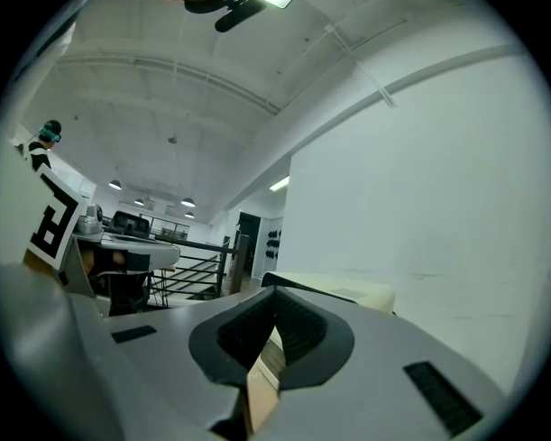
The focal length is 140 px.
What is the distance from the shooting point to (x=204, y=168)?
398.9 cm

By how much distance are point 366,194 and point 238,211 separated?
3.94 m

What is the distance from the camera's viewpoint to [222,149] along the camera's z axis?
10.503 feet

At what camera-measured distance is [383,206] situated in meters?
0.56

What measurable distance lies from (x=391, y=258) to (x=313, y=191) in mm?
682

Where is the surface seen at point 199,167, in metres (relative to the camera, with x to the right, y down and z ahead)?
(-2.449, -1.720, 3.936)

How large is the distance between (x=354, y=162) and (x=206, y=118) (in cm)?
302.9

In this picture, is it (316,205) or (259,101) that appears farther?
(259,101)

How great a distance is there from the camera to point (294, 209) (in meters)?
1.13

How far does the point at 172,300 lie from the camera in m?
1.45

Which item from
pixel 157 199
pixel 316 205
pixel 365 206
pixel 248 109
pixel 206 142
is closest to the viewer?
pixel 365 206

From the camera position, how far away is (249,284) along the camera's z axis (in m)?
3.51

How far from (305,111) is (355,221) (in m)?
1.44

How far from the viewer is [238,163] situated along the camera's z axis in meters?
3.37

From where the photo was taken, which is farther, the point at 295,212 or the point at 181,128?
the point at 181,128

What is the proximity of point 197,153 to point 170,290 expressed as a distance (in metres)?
3.49

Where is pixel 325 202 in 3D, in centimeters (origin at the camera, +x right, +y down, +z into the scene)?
(33.2, -12.1, 87.8)

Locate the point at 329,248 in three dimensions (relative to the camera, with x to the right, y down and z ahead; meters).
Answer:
(0.318, 0.165, 0.763)

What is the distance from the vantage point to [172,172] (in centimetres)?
405.4

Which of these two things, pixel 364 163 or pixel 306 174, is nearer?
pixel 364 163

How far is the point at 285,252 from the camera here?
1.08 metres

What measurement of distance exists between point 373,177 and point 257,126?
2.66 metres

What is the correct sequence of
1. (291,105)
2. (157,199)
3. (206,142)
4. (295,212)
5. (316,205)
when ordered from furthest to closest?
(157,199) → (206,142) → (291,105) → (295,212) → (316,205)
